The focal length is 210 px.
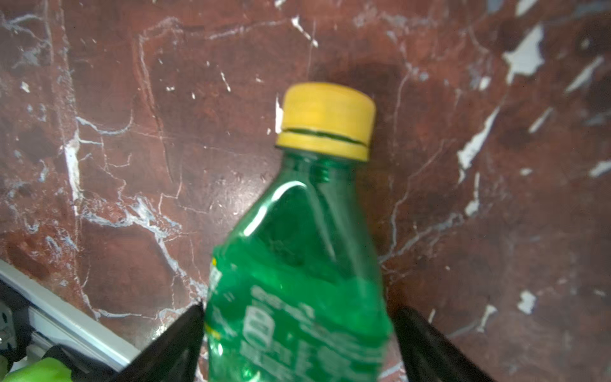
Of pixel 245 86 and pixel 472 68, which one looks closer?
pixel 472 68

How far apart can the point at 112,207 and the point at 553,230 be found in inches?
8.31

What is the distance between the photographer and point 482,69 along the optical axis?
70mm

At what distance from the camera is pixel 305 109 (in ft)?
0.20

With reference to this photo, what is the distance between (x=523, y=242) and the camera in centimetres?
7.7

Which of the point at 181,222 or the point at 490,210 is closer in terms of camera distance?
the point at 490,210

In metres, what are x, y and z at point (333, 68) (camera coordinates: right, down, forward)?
(0.014, -0.044, 0.082)

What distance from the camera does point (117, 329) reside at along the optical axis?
0.531 ft

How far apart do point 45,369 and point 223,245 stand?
0.749 feet

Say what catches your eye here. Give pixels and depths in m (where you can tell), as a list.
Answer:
- red-brown marble table (132, 166): 0.121 m
- dented green plastic bottle (298, 258)

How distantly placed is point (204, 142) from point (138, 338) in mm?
151

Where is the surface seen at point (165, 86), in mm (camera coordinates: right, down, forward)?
(-64, -48, 104)

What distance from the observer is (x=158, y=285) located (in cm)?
13.7

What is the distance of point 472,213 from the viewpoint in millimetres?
80

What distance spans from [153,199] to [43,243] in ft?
0.40

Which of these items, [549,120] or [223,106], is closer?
[549,120]

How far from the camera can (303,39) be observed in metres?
0.08

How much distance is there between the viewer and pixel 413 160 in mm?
81
